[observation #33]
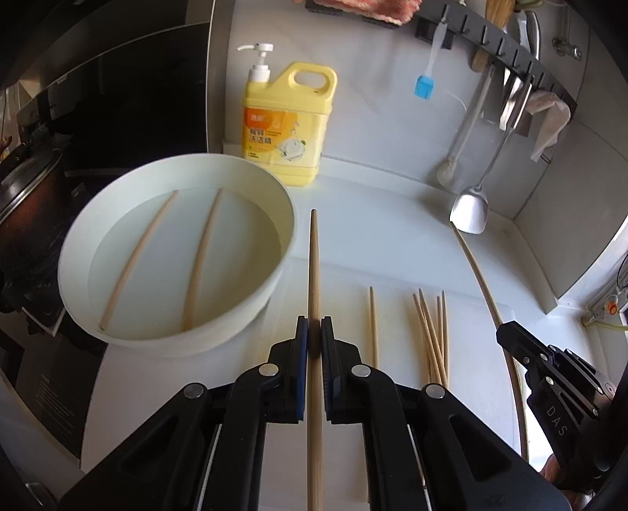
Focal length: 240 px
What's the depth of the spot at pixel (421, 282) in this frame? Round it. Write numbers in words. Thirteen inches
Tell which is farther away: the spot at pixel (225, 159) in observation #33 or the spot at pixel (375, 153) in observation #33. The spot at pixel (375, 153) in observation #33
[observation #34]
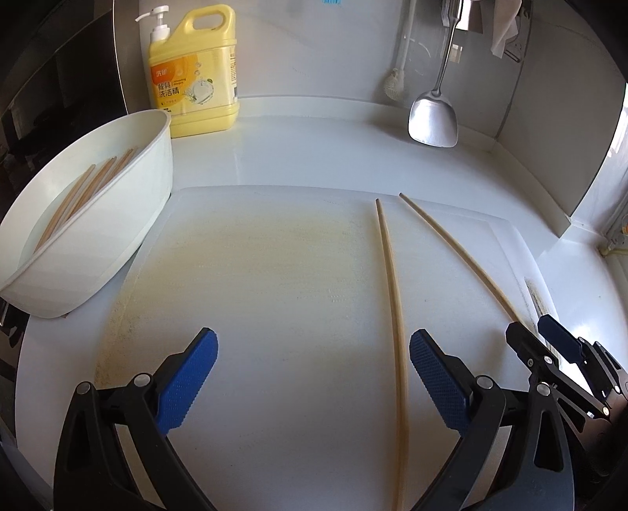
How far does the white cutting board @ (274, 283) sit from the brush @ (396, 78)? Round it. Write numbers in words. Sixteen inches
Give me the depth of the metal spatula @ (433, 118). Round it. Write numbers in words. Twelve inches
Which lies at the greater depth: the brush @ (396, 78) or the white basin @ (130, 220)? The brush
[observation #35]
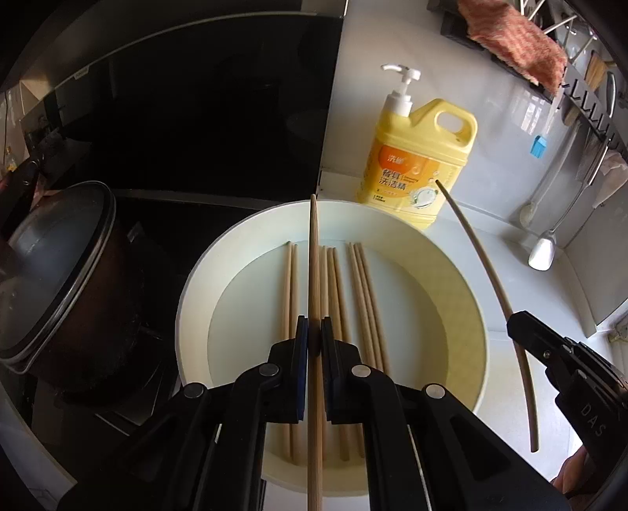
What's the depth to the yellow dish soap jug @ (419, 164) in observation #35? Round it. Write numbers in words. Eleven inches
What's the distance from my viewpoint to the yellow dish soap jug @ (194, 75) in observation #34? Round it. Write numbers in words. Nine inches
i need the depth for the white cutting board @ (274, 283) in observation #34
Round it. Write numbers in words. Six inches
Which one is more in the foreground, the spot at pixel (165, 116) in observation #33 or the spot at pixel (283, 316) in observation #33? The spot at pixel (283, 316) in observation #33
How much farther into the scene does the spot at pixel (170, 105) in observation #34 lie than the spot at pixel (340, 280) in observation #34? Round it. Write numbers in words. Four inches
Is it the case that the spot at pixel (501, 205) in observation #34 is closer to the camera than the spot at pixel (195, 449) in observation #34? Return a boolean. False
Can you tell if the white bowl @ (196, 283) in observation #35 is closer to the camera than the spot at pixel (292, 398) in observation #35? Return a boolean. False
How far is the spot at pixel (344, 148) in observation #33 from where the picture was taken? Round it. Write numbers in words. Seventeen inches
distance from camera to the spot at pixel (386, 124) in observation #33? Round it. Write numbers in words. Fifteen inches
